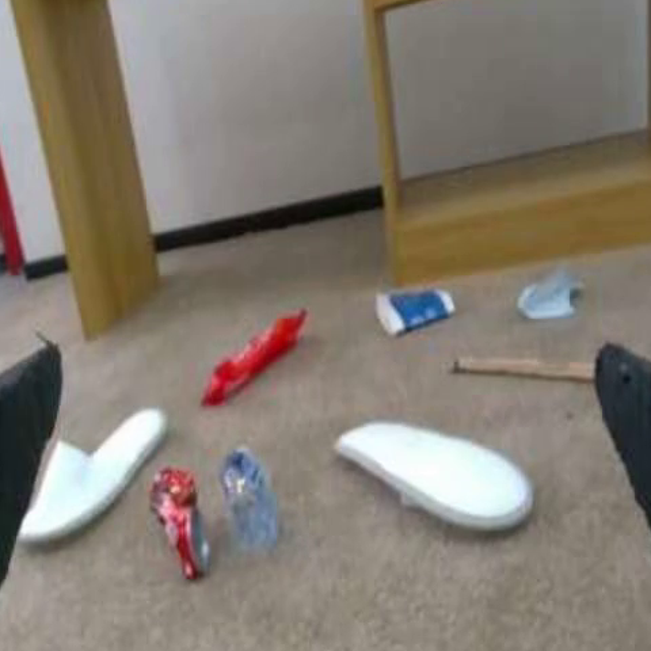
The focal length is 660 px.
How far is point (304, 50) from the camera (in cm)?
184.4
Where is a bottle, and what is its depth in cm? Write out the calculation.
Location: (251, 518)
Edge pixels: (225, 504), (275, 495)
Span in pixels = sqrt((275 - 225)^2 + (504 - 495)^2) = 51 px
Real span ≈ 5.8 cm
Depth = focal length * real span / span in pixels = 660 * 5.8 / 51 = 75.1 cm
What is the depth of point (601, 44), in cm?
166.0
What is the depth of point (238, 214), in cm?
200.1
